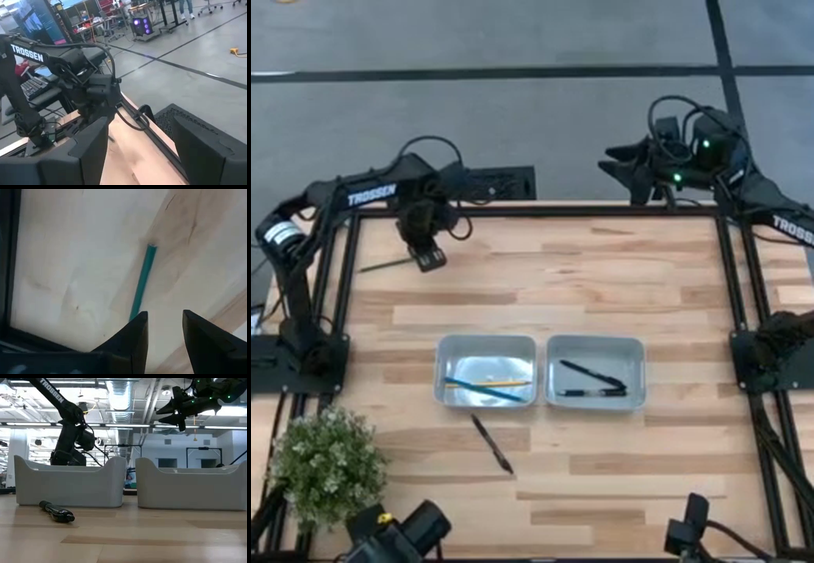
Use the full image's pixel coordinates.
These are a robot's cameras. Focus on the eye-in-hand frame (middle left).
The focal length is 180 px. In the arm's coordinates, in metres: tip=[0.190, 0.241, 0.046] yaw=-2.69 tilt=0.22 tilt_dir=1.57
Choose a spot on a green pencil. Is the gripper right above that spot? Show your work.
Green pencil: at (142, 281)
Going straight down, the gripper lands at: (166, 276)
Offset right in the picture ≈ -0.021 m
Offset up in the picture ≈ -0.005 m
Picture right, in the arm's axes = (cos(yaw), sin(yaw)) = (cos(-2.69), sin(-2.69)) = (-0.900, -0.436)
Picture up, in the arm's axes = (-sin(yaw), cos(yaw)) = (0.436, -0.900)
Move = offset right × picture right + offset up × picture up = -0.021 × (-0.900, -0.436) + (-0.005) × (0.436, -0.900) = (0.017, 0.014) m
Target = tip + move = (0.190, 0.241) + (0.017, 0.014) = (0.207, 0.255) m
Distance to move = √(0.017² + 0.014²) = 0.022 m
Lined up (within 0.02 m)? 0.022 ≥ 0.02, so no
